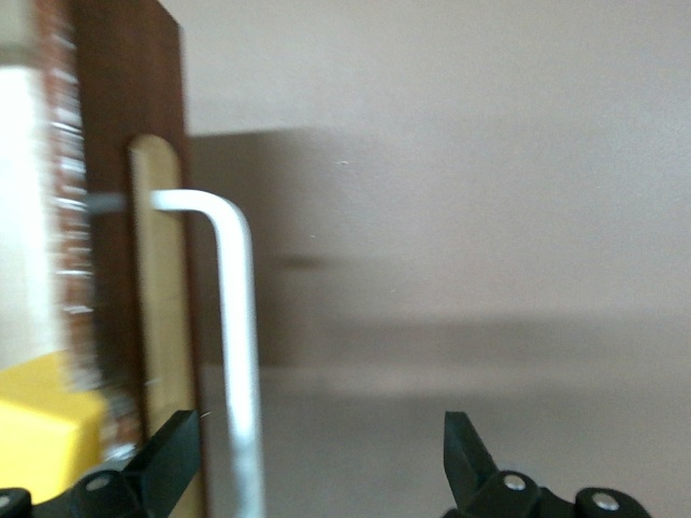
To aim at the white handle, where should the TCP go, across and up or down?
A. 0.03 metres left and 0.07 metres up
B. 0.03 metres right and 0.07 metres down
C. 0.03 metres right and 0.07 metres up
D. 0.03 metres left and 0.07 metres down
A. 0.03 metres left and 0.07 metres up

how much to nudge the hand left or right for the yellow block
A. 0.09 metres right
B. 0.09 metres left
B. 0.09 metres left

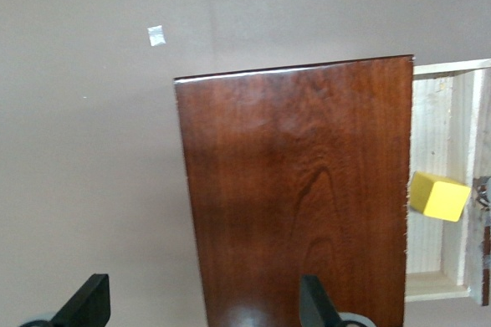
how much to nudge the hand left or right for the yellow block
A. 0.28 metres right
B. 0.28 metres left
A. 0.28 metres right

